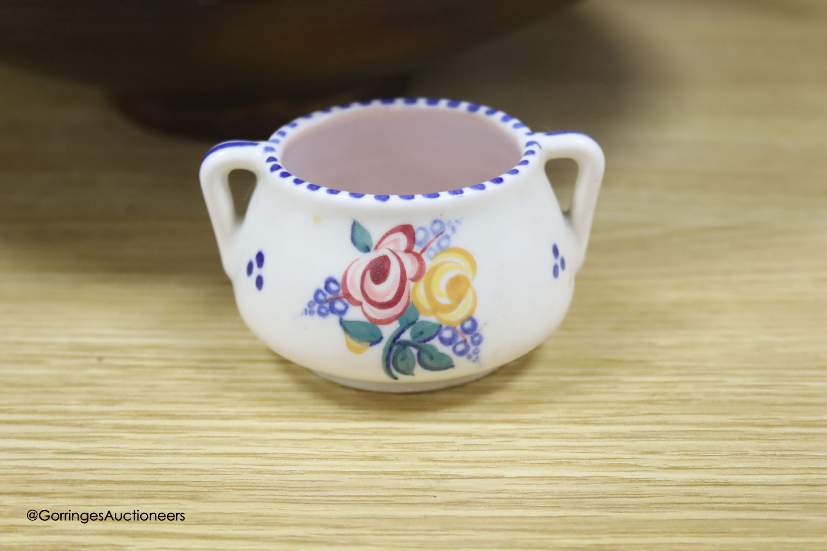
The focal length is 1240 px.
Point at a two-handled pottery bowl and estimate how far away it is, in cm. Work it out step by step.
Position in the image: (403, 240)
Endpoints: (217, 240), (588, 237)
Size in the image = √((588 − 217)² + (240 − 237)²) = 371 px
Physical size ≈ 9.4 cm
Depth = focal length × physical size ÷ size in the image = 1240 × 9.4 ÷ 371 = 31.4 cm
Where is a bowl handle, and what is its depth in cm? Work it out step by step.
Position in the image: (582, 183)
Endpoints: (571, 132), (582, 264)
Size in the image = √((582 − 571)² + (264 − 132)²) = 132 px
Physical size ≈ 3.5 cm
Depth = focal length × physical size ÷ size in the image = 1240 × 3.5 ÷ 132 = 32.9 cm
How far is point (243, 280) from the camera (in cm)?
32.7
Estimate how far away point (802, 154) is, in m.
0.451
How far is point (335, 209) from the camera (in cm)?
30.5
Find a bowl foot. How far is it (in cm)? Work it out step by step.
Position in the image: (402, 386)
Endpoints: (314, 372), (496, 367)
Size in the image = √((496 − 314)² + (372 − 367)²) = 182 px
Physical size ≈ 4.8 cm
Depth = focal length × physical size ÷ size in the image = 1240 × 4.8 ÷ 182 = 32.7 cm
